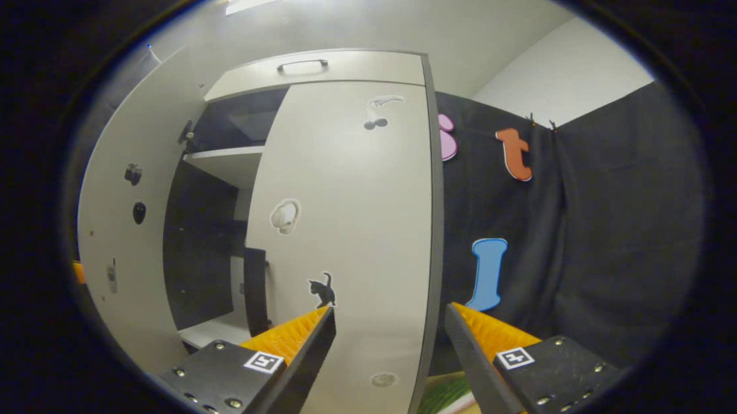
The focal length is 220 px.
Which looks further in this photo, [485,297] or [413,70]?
[485,297]

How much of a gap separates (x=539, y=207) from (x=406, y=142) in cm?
74.7

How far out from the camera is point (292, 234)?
26.4cm

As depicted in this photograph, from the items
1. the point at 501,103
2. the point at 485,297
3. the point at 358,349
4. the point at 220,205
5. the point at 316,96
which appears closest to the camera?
the point at 358,349

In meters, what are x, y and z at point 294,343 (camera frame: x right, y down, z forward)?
(-0.043, 0.082, 0.088)

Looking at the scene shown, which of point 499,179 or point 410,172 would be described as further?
point 499,179

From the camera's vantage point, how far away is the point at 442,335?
630 millimetres

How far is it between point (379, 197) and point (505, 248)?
0.638 m

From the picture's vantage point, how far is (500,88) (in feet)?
4.389

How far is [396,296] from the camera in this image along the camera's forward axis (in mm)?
249

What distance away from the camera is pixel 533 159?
710 mm

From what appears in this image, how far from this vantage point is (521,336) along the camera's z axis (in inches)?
2.79

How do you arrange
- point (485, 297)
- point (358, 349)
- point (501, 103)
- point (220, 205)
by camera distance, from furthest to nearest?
point (501, 103), point (485, 297), point (220, 205), point (358, 349)

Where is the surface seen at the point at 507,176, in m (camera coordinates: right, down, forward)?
(0.534, -0.144, 0.690)

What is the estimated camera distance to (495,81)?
4.585 feet

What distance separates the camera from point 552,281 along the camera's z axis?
1.986 feet

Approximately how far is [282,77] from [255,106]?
0.115 m

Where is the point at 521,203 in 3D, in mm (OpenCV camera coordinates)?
(591, -24, 672)

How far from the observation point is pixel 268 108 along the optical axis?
431 mm

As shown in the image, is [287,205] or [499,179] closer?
[287,205]

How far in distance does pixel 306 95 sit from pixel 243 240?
0.494 meters

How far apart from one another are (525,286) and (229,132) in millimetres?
1194

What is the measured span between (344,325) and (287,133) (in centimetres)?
32.9
